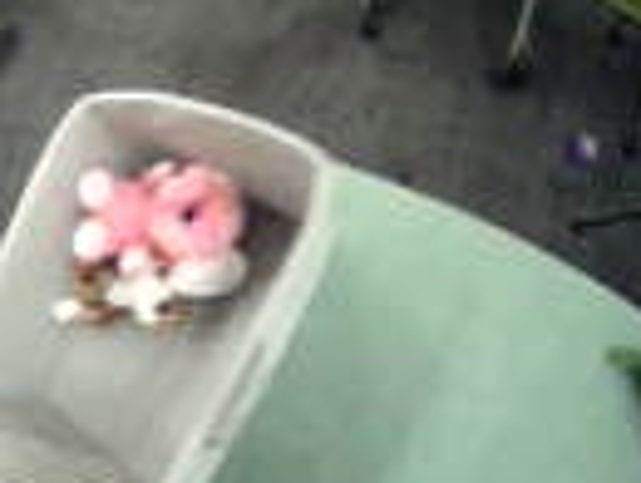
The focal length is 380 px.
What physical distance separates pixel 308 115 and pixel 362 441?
1089 millimetres

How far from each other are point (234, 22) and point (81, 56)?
27.27 inches

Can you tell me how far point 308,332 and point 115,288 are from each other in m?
0.20

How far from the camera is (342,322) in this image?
1.316 feet

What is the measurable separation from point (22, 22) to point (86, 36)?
54.8 centimetres

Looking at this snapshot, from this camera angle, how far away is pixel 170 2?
1.41 m

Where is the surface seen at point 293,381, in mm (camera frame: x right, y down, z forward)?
(-19, 137, 382)

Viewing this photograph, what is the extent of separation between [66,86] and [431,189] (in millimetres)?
1450

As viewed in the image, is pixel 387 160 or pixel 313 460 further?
pixel 387 160

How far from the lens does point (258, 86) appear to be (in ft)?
4.29

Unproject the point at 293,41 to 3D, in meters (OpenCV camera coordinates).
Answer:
(-0.044, -0.714, 1.356)

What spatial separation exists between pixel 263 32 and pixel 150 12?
1.746 ft

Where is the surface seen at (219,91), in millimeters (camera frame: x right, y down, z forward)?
(-319, -536, 1297)

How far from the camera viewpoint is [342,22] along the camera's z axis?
4.532 ft

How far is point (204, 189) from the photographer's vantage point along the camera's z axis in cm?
32.4

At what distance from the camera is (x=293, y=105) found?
1291mm

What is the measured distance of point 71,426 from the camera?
1.075 feet

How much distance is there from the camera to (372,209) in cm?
43.2

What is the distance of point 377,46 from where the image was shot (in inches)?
53.44

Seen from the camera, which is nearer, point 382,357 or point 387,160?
point 382,357
